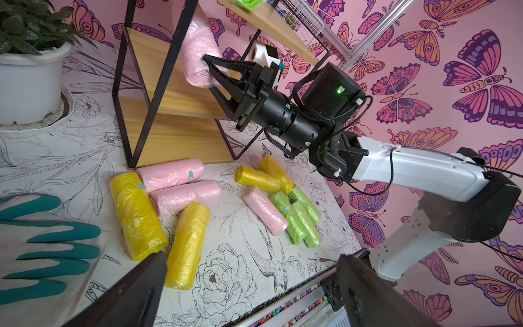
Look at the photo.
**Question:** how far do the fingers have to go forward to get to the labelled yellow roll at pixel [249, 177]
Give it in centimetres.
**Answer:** 39.1 centimetres

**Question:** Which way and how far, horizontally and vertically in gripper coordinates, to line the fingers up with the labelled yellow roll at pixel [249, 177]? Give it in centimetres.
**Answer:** left by 1.0 centimetres and down by 19.4 centimetres

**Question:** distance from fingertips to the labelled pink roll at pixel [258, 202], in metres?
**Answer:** 0.407 metres

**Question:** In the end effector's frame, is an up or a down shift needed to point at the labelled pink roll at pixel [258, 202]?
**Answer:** down

